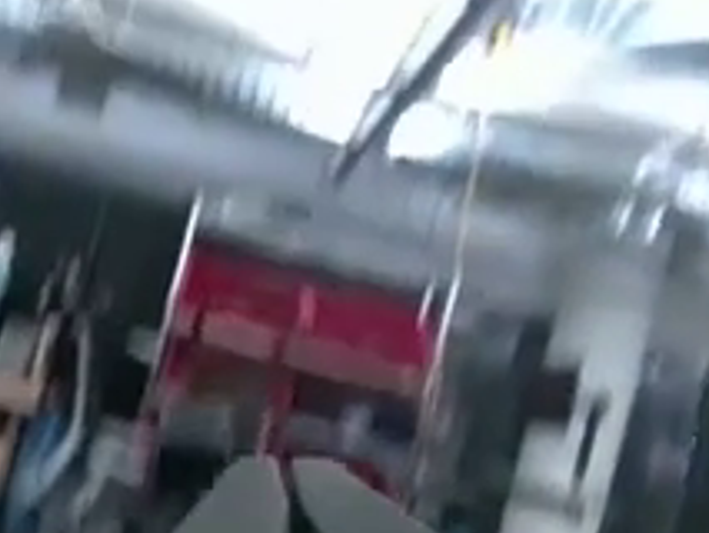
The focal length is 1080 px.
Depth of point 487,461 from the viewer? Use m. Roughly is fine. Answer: 4.08 metres
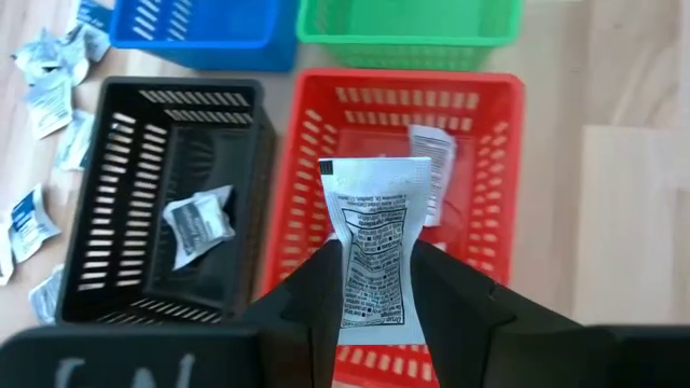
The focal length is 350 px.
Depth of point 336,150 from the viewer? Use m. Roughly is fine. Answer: 0.23 metres
